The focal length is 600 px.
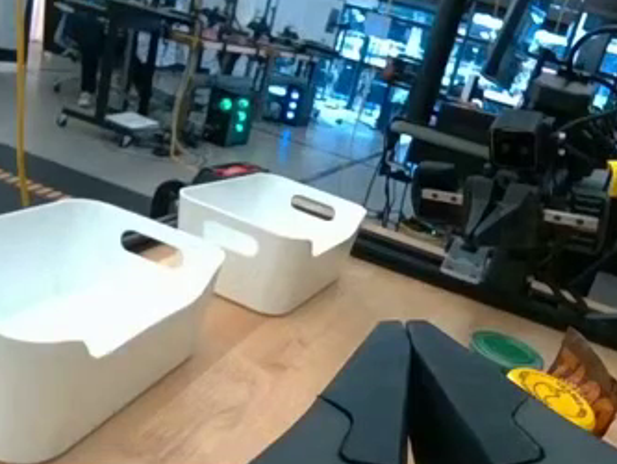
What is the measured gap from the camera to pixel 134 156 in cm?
419.4

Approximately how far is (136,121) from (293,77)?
1.48 m

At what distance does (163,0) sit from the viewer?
181.94 inches

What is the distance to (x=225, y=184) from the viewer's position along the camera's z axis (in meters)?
0.64

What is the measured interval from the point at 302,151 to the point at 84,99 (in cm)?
191.8

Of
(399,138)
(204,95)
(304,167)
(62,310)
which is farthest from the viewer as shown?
(204,95)

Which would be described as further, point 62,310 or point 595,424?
point 62,310

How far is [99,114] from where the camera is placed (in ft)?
15.23

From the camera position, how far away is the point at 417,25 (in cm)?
522.8

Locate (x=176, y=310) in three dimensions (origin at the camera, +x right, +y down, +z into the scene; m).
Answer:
(-0.086, 0.052, 0.399)

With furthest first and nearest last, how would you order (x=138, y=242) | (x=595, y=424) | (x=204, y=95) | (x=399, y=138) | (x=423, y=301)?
(x=204, y=95)
(x=399, y=138)
(x=423, y=301)
(x=138, y=242)
(x=595, y=424)

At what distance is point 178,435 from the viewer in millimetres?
369

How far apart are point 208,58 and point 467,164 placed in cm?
465.2

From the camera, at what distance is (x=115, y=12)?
4.40 metres

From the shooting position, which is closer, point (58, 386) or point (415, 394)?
point (415, 394)

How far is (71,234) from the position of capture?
0.48 meters

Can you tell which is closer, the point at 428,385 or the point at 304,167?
the point at 428,385

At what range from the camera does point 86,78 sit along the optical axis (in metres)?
5.02

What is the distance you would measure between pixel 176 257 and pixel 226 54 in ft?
16.24

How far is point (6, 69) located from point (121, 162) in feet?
9.00

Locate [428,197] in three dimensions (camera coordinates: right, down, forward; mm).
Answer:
(123, -34, 606)

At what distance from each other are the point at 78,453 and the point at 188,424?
0.07 metres

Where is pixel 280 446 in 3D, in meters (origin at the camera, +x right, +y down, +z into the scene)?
(-0.003, 0.022, 0.063)
